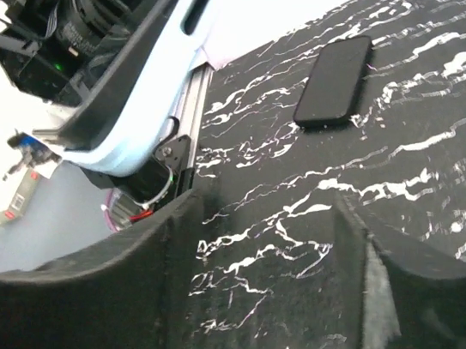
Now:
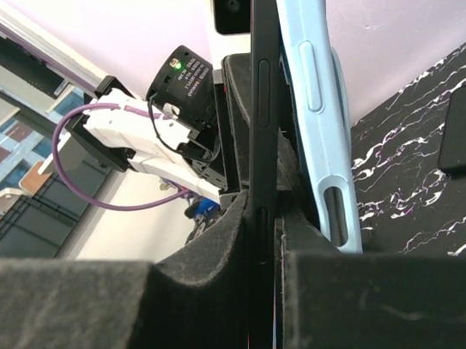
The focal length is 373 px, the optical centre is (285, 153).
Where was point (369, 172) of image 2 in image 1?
[225, 118]
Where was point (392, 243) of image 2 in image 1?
[232, 193]
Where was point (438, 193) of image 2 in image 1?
[287, 145]
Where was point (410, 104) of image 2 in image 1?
[282, 53]
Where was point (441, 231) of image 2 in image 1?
[282, 184]
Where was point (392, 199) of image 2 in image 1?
[242, 147]
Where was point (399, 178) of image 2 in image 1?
[253, 127]
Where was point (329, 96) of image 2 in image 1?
moved
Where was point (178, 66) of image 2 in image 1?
out of view
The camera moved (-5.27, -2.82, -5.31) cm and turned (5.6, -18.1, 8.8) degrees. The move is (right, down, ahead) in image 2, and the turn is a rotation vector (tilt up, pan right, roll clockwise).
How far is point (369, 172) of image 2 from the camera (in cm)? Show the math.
Same point in image 1: (225, 118)
Lens distortion: small
With the camera's turn undone = (225, 118) rotated by (-5.6, 18.1, -8.8) degrees = (342, 155)
Shift in x = 342 − 369 = -27 px
Pixels from centre = 342 − 285 = 57 px
Depth = (focal length × move right − pixels from centre × move ahead) ÷ shift = (373 × (-5.27) − 57 × (-5.31)) ÷ (-27) = (-1965.71 − (-302.67)) ÷ (-27) = -1663.04 ÷ (-27) = 61.6 cm
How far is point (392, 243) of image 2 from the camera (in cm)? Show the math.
Same point in image 1: (232, 193)
Lens distortion: small
With the camera's turn undone = (232, 193) rotated by (-5.6, 18.1, -8.8) degrees = (360, 230)
Shift in x = 360 − 392 = -32 px
Pixels from centre = 360 − 285 = 75 px
Depth = (focal length × move right − pixels from centre × move ahead) ÷ shift = (373 × (-5.27) − 75 × (-5.31)) ÷ (-32) = (-1965.71 − (-398.25)) ÷ (-32) = -1567.46 ÷ (-32) = 49.0 cm
